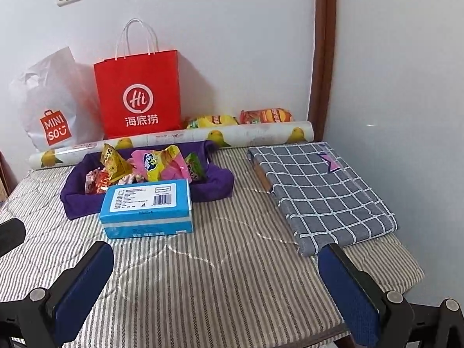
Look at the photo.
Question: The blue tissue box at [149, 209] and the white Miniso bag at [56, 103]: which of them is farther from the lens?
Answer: white Miniso bag

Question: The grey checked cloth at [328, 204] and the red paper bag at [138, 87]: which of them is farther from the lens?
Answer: red paper bag

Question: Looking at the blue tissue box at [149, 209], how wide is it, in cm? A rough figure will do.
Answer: 9

